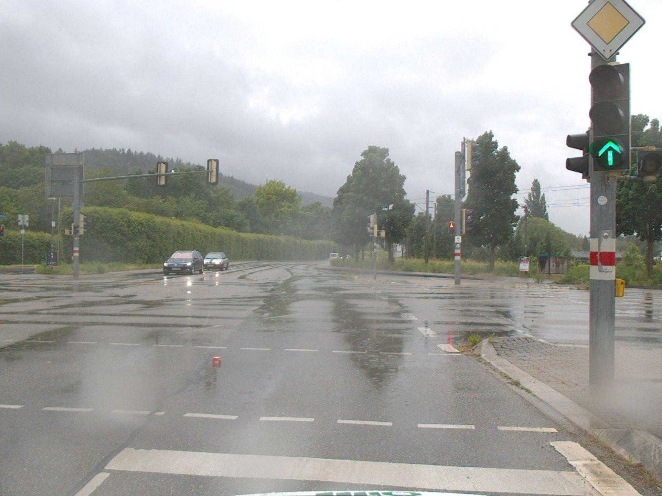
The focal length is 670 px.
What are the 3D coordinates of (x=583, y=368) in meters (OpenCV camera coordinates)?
(3.22, 1.46, 8.51)

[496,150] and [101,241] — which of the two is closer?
[496,150]

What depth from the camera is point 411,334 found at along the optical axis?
39.1 feet

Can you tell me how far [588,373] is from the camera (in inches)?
314

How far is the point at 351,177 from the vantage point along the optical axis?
64.6 metres

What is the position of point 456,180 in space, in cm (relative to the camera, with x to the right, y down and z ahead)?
(595, -309, 3173)

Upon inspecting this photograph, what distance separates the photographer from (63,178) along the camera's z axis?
38.7 meters

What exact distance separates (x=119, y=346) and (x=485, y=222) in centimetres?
3802

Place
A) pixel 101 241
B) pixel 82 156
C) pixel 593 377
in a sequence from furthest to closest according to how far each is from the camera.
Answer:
pixel 101 241, pixel 82 156, pixel 593 377

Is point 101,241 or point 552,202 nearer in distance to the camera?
point 552,202

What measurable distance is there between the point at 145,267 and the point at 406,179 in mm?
21838

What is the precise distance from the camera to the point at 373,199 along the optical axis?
55.6 meters

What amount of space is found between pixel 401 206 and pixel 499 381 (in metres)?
46.4

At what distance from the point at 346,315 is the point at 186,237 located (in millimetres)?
19391

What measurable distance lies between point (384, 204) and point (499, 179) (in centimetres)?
1164

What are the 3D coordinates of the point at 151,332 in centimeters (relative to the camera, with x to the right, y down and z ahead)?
(-319, 144, 1188)

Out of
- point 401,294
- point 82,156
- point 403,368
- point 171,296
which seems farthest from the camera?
point 82,156

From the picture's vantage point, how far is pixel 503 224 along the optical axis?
150ft

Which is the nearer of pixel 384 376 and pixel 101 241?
pixel 384 376

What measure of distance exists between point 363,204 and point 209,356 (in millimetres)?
44522

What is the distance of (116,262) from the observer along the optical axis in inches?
1744

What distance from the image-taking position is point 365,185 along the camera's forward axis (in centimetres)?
5296

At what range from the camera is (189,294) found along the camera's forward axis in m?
21.5
